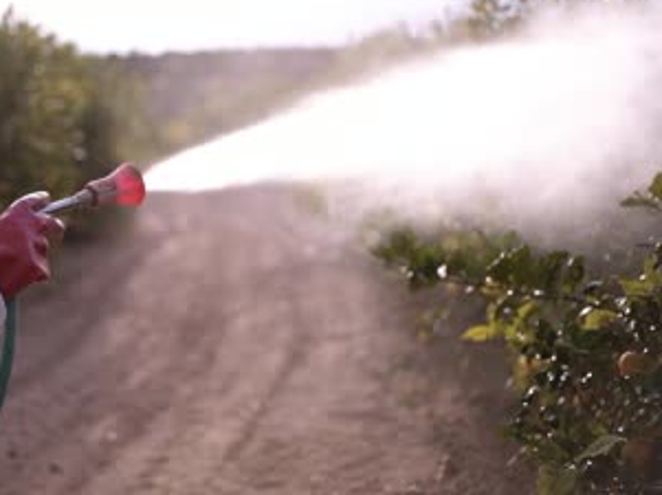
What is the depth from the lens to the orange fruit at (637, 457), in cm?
357.4
